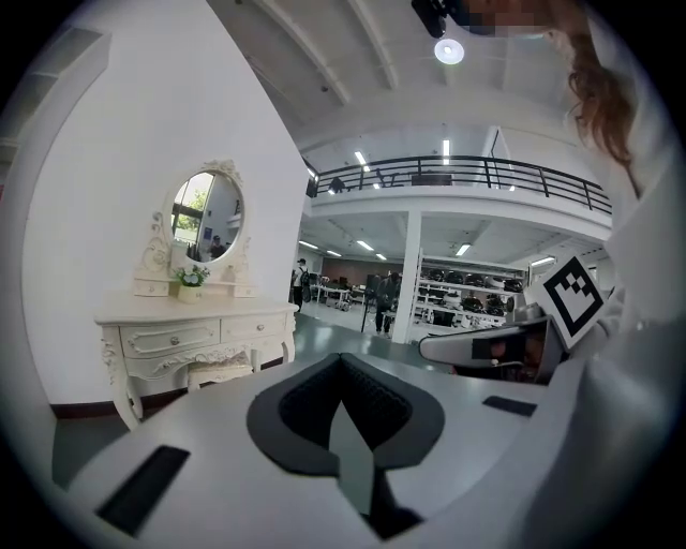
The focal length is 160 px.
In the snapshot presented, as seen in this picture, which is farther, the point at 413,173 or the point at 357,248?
the point at 357,248

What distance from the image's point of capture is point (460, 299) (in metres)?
2.430

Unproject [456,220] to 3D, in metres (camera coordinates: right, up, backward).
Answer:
(2.434, 1.152, -2.908)

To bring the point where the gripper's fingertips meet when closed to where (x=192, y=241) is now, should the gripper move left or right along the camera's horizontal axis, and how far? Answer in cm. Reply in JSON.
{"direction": "left", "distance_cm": 85.8}

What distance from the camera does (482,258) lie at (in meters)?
3.957

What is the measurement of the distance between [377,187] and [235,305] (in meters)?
3.709

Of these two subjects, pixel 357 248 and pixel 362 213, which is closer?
pixel 362 213

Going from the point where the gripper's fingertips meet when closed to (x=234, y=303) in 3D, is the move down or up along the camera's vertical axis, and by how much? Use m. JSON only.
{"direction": "down", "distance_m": 0.101}

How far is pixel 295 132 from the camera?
3616 mm

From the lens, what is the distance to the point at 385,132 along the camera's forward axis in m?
3.168

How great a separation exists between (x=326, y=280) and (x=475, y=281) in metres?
4.022

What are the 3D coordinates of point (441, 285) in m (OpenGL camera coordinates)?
(1.704, -0.190, -2.497)

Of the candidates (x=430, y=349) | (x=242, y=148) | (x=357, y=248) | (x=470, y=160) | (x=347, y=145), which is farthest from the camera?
(x=357, y=248)

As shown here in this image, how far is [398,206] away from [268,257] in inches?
102.08

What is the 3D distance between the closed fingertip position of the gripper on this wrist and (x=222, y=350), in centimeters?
76.8

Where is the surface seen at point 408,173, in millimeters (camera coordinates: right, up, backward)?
(1435, 2153, -2947)

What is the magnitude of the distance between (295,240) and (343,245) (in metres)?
3.547

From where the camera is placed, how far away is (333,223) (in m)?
4.385

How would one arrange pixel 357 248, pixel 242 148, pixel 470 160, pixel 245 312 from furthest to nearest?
1. pixel 357 248
2. pixel 470 160
3. pixel 242 148
4. pixel 245 312

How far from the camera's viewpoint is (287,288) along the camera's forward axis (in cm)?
148.3

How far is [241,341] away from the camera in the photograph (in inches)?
26.28

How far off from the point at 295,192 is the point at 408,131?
11.949 feet

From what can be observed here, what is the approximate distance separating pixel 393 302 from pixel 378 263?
2.036 meters

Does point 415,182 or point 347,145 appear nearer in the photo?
point 415,182

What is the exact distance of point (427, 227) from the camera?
3592 millimetres

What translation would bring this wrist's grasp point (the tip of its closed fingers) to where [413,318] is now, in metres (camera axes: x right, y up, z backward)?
(1.245, -0.720, -2.511)

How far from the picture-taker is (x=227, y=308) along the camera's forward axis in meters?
0.658
